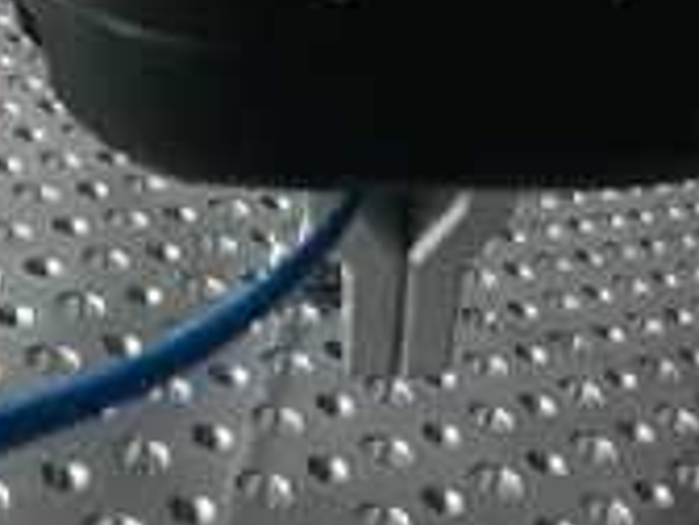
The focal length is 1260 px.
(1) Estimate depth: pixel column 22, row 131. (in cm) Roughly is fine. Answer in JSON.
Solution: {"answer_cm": 30}
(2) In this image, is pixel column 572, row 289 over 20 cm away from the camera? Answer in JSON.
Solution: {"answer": true}
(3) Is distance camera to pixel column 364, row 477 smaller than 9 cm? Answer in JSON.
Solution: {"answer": false}
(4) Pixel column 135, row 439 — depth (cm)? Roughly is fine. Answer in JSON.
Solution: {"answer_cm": 20}
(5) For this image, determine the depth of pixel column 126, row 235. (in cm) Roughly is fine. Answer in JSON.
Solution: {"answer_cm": 26}
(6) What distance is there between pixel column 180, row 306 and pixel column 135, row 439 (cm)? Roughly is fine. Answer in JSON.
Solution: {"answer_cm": 5}
